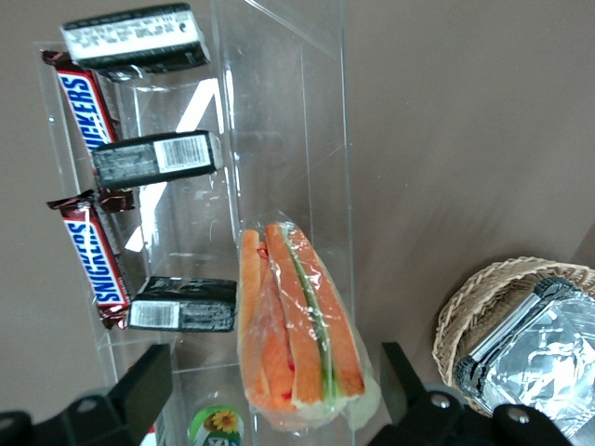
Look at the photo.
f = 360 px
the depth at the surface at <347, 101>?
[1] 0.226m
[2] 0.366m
2
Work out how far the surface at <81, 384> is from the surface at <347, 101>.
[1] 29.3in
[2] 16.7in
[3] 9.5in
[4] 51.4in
2
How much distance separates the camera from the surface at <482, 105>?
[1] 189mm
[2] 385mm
2
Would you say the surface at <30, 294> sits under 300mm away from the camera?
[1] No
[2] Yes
1
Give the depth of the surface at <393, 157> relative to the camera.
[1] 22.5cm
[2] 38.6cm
2
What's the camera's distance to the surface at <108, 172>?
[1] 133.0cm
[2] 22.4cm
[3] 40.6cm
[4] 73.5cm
2
